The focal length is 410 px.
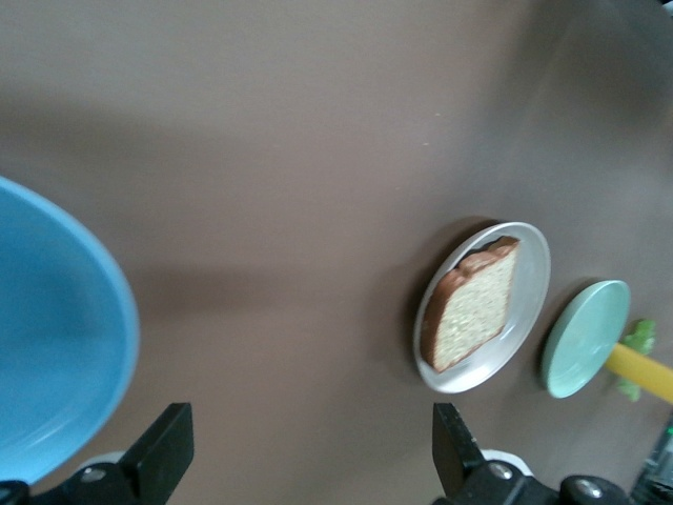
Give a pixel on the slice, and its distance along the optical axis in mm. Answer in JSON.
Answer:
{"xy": [475, 304], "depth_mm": 386}

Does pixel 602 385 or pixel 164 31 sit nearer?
pixel 164 31

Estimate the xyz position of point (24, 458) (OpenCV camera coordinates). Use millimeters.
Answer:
(-182, 116, 234)

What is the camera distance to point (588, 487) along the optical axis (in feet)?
0.308

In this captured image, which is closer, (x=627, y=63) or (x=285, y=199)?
(x=285, y=199)

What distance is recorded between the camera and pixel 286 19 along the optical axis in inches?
9.69

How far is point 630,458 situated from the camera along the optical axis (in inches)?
45.47

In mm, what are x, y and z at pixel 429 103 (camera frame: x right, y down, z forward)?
(72, -123, 326)

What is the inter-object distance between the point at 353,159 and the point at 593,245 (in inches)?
17.07

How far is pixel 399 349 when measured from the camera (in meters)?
0.417

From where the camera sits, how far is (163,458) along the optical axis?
0.412 ft

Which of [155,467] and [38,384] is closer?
[155,467]

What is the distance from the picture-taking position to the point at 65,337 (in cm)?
23.3

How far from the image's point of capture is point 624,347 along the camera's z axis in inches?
27.32

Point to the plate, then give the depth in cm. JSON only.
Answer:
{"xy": [530, 264], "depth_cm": 45.9}

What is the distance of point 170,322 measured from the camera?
0.899 feet

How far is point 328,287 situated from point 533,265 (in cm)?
26.0

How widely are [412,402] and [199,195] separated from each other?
338mm

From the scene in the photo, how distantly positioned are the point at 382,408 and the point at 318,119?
30.7 centimetres
